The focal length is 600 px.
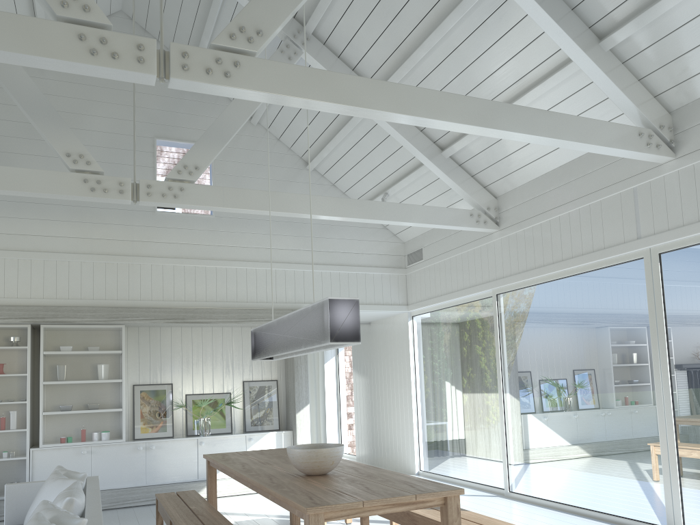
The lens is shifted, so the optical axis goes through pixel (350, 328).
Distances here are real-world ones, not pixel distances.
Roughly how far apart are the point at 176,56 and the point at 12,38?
802 mm

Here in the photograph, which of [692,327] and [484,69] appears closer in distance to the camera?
[692,327]

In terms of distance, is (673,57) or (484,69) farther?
(484,69)

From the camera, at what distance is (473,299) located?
7610 millimetres

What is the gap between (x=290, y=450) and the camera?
3.95 m

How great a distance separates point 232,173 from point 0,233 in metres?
2.91

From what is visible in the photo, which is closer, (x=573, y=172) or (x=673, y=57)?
(x=673, y=57)

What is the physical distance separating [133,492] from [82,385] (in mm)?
1543

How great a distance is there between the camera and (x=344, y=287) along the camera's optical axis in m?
8.70

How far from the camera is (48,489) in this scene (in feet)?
15.2

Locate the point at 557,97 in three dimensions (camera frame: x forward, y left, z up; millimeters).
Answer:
(5417, -1865, 2078)

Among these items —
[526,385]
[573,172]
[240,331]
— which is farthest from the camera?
[240,331]

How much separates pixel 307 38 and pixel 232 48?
10.2 ft

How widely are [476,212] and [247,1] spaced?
329cm

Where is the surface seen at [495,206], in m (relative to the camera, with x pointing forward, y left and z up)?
(7.04, -1.70, 1.43)

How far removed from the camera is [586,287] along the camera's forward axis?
19.2 ft

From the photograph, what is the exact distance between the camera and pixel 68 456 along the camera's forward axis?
23.4 feet

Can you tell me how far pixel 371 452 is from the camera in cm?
1025

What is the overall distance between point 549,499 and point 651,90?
3995mm

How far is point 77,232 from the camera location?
7.36 metres

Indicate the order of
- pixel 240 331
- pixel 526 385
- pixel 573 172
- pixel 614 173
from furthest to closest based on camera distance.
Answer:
pixel 240 331 > pixel 526 385 > pixel 573 172 > pixel 614 173

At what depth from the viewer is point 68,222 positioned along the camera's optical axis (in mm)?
7330

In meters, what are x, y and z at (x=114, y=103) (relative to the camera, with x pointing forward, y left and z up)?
(7.69, 3.01, 2.87)
